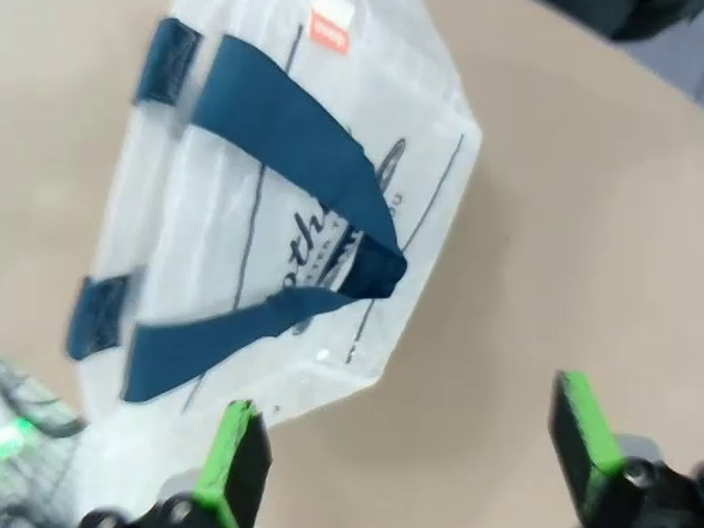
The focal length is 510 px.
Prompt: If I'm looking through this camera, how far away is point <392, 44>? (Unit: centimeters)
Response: 28.9 cm, roughly.

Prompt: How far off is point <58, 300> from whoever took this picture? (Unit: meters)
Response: Point <58, 300> sits about 0.492 m away.

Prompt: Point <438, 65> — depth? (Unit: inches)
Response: Maybe 13.7 in.

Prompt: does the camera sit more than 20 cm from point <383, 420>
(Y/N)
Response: Y

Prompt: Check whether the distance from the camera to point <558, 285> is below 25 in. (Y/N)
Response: Y

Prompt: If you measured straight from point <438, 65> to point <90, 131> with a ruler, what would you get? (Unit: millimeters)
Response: Estimated: 350 mm.

